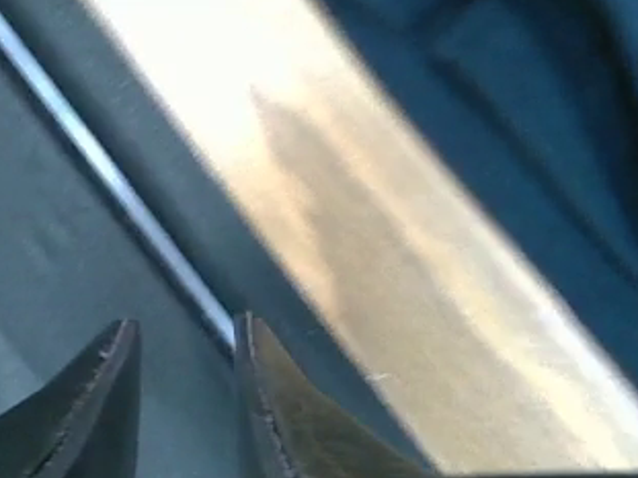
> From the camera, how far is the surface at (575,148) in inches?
I'd say 6.3 in.
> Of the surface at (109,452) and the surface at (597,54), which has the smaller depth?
That's the surface at (109,452).
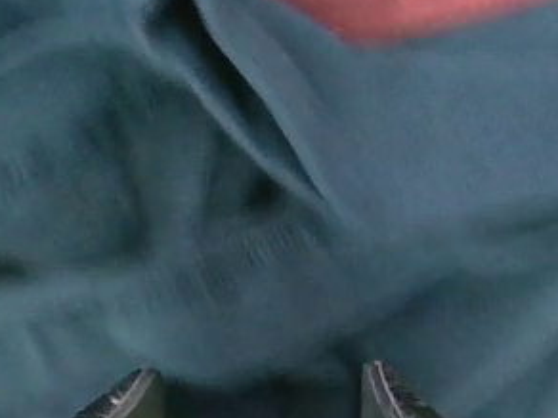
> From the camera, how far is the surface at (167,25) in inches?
I'd say 5.7 in.
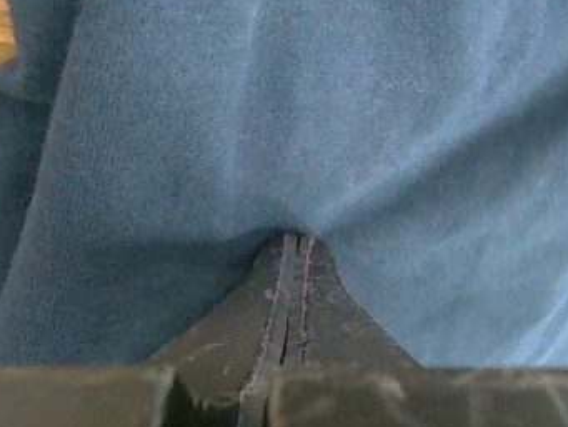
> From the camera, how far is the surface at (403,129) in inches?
I'd say 5.4 in.
